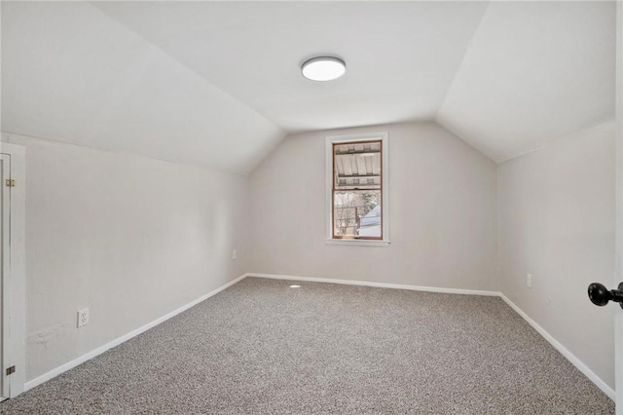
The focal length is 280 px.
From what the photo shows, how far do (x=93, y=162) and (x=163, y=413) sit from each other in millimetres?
1897

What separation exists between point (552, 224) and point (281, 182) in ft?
10.8

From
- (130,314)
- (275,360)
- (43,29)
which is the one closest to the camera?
(43,29)

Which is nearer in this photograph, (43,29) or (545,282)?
(43,29)

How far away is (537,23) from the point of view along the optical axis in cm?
145

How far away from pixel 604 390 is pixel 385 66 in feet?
8.64

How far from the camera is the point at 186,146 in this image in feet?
9.74

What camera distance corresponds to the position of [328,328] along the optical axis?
2.71 meters

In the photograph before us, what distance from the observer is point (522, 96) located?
206 centimetres

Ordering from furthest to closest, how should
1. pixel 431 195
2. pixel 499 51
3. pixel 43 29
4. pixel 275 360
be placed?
pixel 431 195 → pixel 275 360 → pixel 499 51 → pixel 43 29

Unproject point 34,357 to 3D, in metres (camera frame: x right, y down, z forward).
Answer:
(-1.85, 1.00, 1.85)

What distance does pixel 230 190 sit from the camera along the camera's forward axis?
4.11 meters

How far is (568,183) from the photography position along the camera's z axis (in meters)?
2.17

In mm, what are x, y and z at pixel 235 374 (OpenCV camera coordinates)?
(-545, 1190, 1978)

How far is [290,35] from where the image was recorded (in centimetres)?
178

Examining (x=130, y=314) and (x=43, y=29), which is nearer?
(x=43, y=29)

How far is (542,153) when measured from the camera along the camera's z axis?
252cm

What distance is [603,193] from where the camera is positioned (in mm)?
1802

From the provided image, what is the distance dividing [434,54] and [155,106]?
2210 mm

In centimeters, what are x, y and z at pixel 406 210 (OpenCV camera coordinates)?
(133, 5, 389)

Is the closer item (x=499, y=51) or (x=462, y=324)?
(x=499, y=51)

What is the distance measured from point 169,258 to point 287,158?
7.31 feet

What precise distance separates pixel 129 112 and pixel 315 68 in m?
1.49
